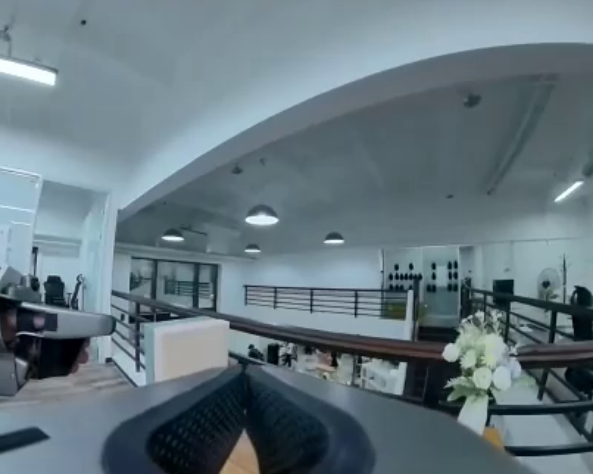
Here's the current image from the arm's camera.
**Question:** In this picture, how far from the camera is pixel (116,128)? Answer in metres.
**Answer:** 1.97 meters

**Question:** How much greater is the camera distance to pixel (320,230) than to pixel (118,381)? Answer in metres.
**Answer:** 4.75 meters

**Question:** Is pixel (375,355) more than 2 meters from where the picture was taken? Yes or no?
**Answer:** no

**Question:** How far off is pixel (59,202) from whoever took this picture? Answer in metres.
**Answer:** 2.68 meters

